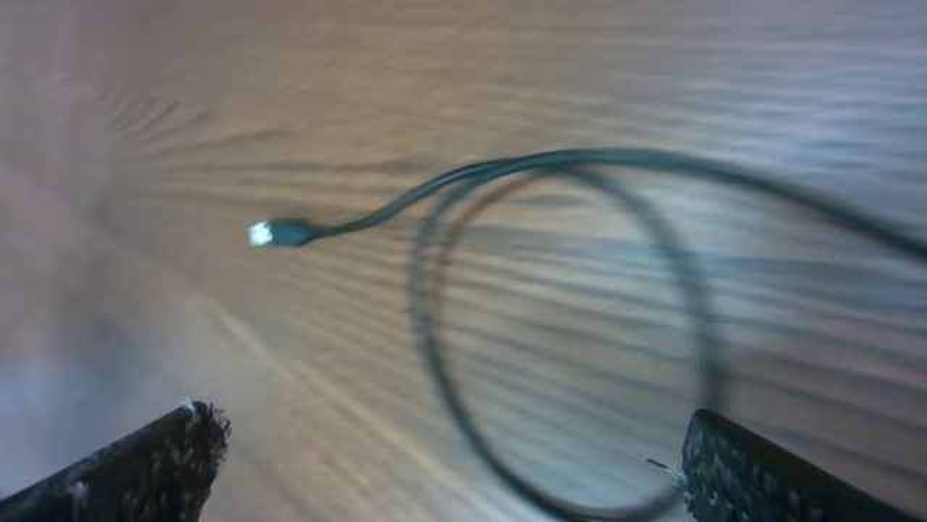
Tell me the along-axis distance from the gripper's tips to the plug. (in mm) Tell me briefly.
Something like 169 mm.
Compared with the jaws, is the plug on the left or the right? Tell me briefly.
From what I can see, left.
